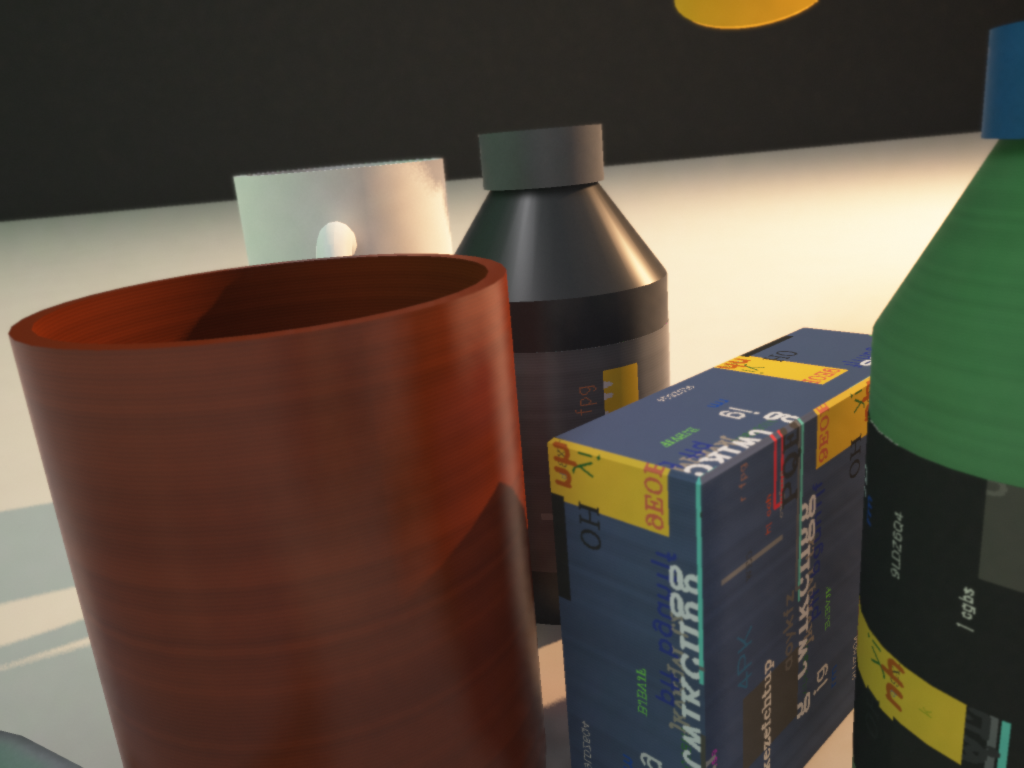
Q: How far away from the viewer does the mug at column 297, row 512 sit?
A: 106 millimetres.
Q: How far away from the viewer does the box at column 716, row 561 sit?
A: 118 millimetres.
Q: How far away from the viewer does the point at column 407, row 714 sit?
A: 120 millimetres.
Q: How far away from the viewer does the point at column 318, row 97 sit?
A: 2645 millimetres.
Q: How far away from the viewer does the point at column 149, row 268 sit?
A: 1022 millimetres.
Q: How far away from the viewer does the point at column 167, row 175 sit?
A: 2627 millimetres.
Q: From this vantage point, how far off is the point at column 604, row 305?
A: 183 millimetres.
